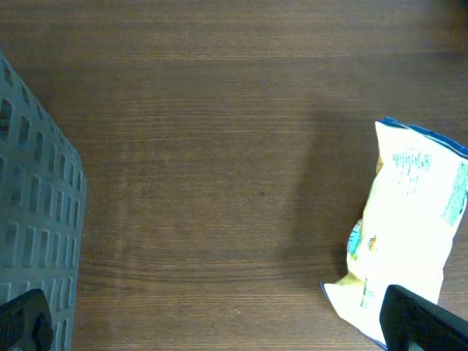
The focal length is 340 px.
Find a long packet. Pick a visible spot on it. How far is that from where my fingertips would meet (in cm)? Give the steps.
Where the fingertips would meet: at (214, 306), depth ≈ 9.5 cm
Long packet: at (404, 232), depth ≈ 31.2 cm
Ahead = object depth - fingertip depth = 31.2 - 9.5 = 21.7 cm
Right of the fingertips ≈ 17.5 cm
Down from the fingertips ≈ 0.8 cm
Distance = √(ahead² + right² + down²) = √(21.7² + 17.5² + 0.8²) = 27.9 cm
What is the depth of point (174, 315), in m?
0.354
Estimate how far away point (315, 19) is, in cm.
43.6
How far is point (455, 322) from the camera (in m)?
0.073
